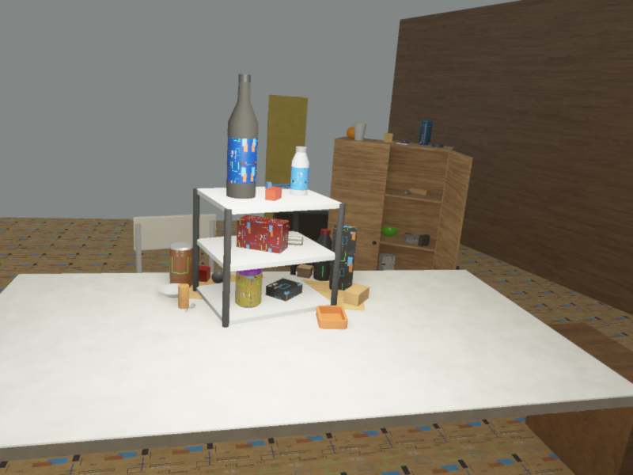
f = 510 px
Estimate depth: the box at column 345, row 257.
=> 4.9 ft
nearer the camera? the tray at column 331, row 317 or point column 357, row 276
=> the tray at column 331, row 317
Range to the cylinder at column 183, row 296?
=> 4.3 ft
